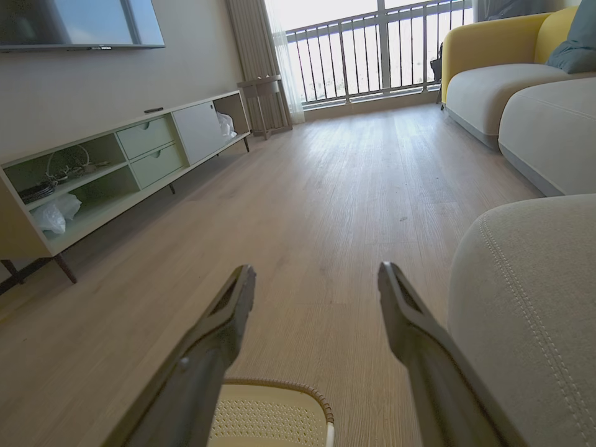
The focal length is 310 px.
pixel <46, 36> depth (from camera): 4.8ft.
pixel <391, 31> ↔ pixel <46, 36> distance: 9.9ft.
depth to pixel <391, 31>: 10.5ft.
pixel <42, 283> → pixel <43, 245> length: 1.0ft.
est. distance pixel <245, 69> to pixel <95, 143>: 7.6ft.
